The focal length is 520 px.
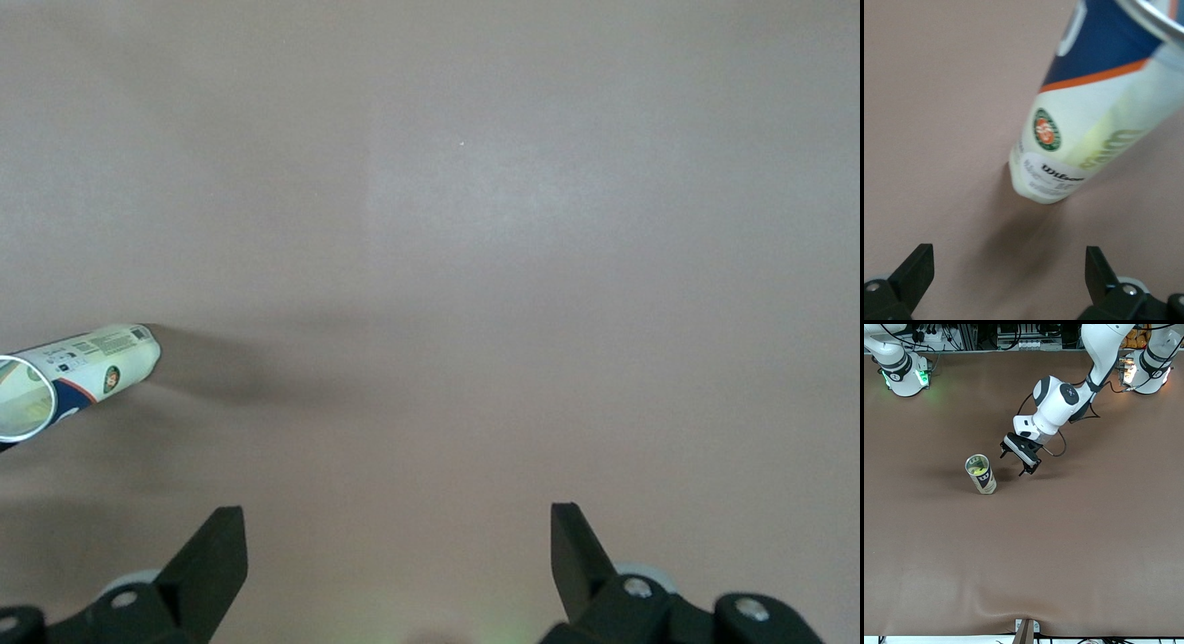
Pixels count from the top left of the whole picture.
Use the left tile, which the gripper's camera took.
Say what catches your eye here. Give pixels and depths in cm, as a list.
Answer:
- can [76,377]: 45.7 cm

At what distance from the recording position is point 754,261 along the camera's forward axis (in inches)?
25.65

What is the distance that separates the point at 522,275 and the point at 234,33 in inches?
17.20

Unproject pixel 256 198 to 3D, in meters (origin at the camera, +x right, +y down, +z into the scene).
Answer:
(-0.210, -0.149, 0.616)

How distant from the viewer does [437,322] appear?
2.120 ft

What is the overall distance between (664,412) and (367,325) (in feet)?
1.32

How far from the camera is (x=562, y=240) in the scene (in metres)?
0.64

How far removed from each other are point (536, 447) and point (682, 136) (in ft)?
1.40

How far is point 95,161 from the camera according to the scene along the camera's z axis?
602 millimetres

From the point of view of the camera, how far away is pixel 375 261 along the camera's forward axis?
0.63m

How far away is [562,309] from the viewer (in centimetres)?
65.1

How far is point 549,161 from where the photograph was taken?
2.047ft

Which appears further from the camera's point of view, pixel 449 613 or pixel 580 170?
pixel 449 613

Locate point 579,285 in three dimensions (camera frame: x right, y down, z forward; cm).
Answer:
(18.1, -4.9, 64.7)

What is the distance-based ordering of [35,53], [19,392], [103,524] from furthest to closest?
[103,524], [35,53], [19,392]

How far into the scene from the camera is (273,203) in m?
0.62

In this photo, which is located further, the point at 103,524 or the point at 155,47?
the point at 103,524

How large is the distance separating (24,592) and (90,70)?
2.170ft
